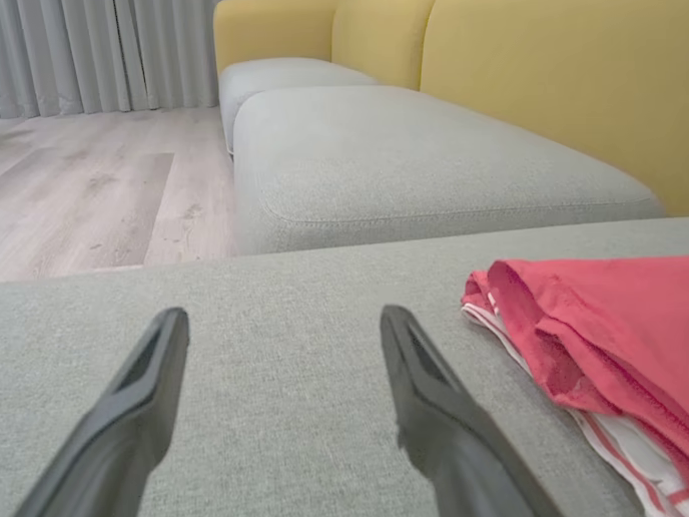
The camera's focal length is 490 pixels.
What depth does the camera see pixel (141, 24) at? about 313.5 centimetres
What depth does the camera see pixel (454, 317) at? about 29.9 centimetres
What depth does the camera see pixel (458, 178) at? about 66.0 centimetres
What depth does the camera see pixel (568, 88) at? about 95.4 centimetres
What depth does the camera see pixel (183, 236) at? about 133.4 centimetres
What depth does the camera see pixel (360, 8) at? about 212.9 centimetres
